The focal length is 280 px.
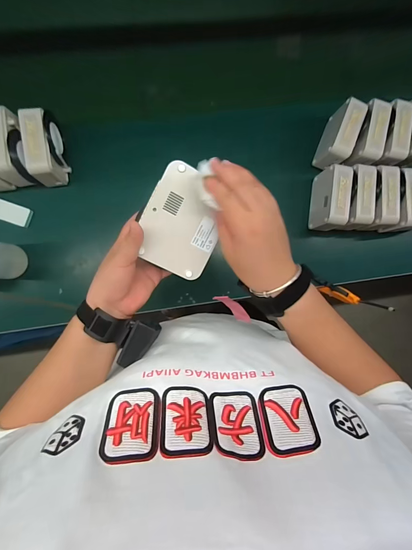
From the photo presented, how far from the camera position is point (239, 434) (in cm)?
22.1

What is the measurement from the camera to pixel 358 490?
0.185m

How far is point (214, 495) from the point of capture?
0.179 metres

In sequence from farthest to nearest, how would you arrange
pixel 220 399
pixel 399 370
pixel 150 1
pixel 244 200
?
1. pixel 399 370
2. pixel 150 1
3. pixel 244 200
4. pixel 220 399

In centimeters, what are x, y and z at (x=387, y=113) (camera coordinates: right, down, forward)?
(37.8, -33.5, 58.2)

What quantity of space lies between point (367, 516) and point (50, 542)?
189 millimetres

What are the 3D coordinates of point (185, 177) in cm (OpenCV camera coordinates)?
(-2.5, -11.9, 34.2)

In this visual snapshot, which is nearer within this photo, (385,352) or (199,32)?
(199,32)

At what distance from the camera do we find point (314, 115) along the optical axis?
2.051ft

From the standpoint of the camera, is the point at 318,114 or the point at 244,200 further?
the point at 318,114

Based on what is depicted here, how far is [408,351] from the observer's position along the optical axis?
1484mm

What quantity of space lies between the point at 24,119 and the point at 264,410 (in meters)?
0.633

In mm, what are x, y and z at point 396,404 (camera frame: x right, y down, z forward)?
(213, 145, 314)

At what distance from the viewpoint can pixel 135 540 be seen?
158 mm

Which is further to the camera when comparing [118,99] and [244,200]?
[118,99]

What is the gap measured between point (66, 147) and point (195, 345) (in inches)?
21.50

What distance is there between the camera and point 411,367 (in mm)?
1501

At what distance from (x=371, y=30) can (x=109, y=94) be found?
1.225 metres

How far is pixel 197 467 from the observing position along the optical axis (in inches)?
7.58

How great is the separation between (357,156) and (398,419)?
0.524m

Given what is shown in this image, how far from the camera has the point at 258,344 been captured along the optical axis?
0.327m

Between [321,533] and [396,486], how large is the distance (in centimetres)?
6.7

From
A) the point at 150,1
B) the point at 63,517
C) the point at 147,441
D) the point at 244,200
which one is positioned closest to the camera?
the point at 63,517
